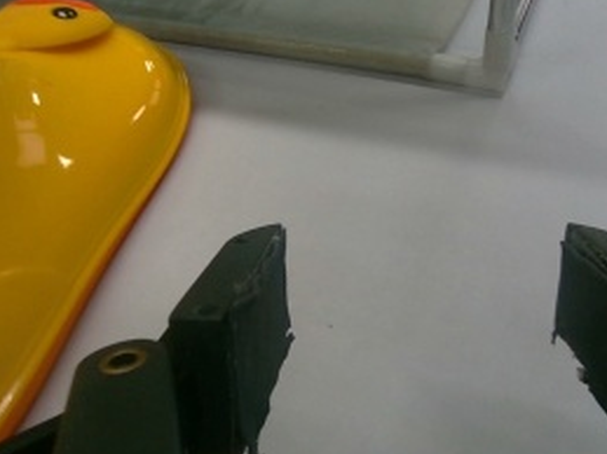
direct distance the surface at [132, 129]–the surface at [533, 162] (mm) = 153
farther from lens, the surface at [132, 129] or the surface at [587, 167] = surface at [132, 129]
the surface at [533, 162] range from camera (mm) = 182
the surface at [319, 188] behind the surface at [465, 284] (depth) (mm) = 37
